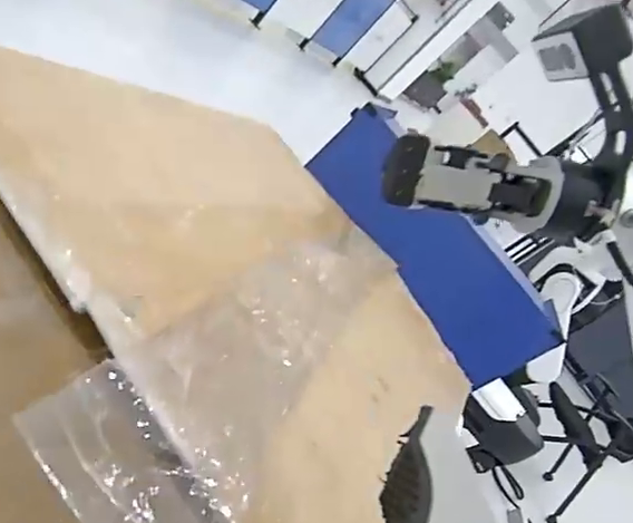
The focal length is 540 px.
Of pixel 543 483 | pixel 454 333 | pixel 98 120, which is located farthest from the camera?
pixel 543 483

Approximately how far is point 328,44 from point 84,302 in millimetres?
7644

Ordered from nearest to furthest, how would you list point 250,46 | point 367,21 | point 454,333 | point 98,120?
1. point 98,120
2. point 454,333
3. point 250,46
4. point 367,21

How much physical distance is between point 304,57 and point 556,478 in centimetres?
514.3

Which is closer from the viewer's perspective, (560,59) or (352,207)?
(560,59)

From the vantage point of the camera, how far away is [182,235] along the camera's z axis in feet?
0.681

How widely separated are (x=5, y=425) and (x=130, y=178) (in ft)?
0.351

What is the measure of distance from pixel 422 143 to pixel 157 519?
1.466ft

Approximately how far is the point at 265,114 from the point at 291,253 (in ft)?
12.648

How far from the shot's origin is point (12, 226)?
0.443 ft

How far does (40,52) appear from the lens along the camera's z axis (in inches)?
83.24

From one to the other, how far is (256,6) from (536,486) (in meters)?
4.744

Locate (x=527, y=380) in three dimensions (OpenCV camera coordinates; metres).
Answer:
(0.957, 0.558, 2.751)

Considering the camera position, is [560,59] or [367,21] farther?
[367,21]

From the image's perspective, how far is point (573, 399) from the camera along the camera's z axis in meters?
3.271

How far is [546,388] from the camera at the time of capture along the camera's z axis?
3258mm

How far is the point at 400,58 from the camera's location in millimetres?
8207

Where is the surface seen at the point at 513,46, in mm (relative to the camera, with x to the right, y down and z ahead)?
(2130, -2370, 7454)

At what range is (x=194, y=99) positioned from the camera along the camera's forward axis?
10.336 feet

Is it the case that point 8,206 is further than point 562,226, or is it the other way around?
point 562,226

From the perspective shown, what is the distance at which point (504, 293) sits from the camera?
1.202 m

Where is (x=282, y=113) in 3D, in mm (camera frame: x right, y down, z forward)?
(-271, -1091, 4393)

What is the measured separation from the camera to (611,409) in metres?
3.379
